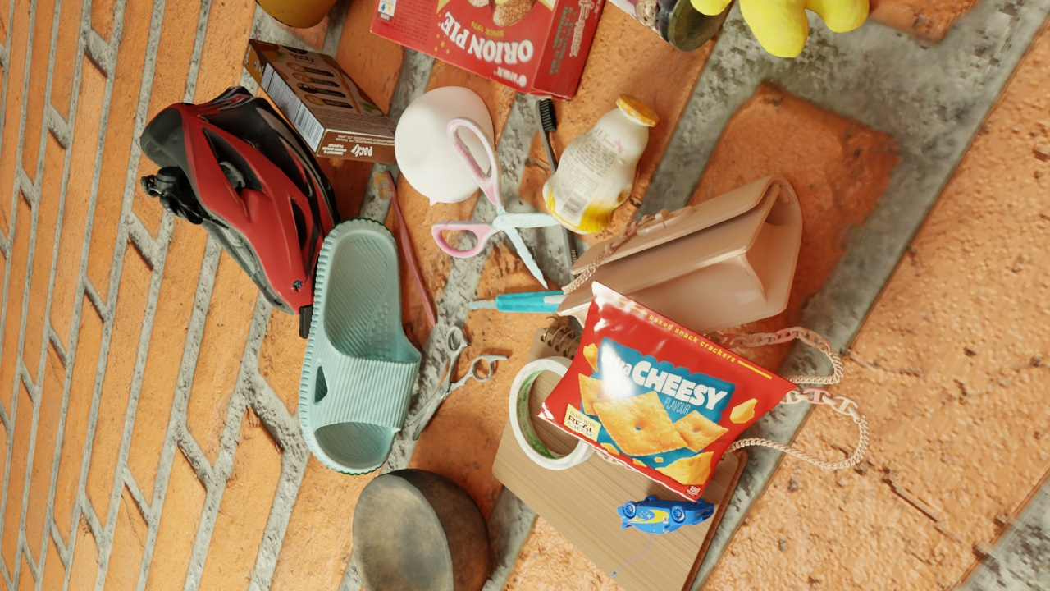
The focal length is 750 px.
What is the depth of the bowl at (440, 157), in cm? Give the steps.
Endpoints: (444, 86), (444, 203)
True size ≈ 11.4 cm
Size in pixels = 203 − 86 = 117 px
Depth = focal length × true size ÷ size in pixels = 750 × 11.4 ÷ 117 = 73.1 cm
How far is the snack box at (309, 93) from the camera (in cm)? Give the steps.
Endpoints: (258, 40), (374, 162)
True size ≈ 18.3 cm
Size in pixels = √((374 − 258)² + (162 − 40)²) = 168 px
Depth = focal length × true size ÷ size in pixels = 750 × 18.3 ÷ 168 = 81.7 cm
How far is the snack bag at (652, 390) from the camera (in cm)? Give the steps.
Endpoints: (592, 284), (792, 391)
True size ≈ 14.9 cm
Size in pixels = √((792 − 592)² + (391 − 284)²) = 227 px
Depth = focal length × true size ÷ size in pixels = 750 × 14.9 ÷ 227 = 49.2 cm
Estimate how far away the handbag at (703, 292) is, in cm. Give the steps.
Endpoints: (754, 181), (841, 469)
True size ≈ 21.8 cm
Size in pixels = √((841 − 754)² + (469 − 181)²) = 301 px
Depth = focal length × true size ÷ size in pixels = 750 × 21.8 ÷ 301 = 54.3 cm
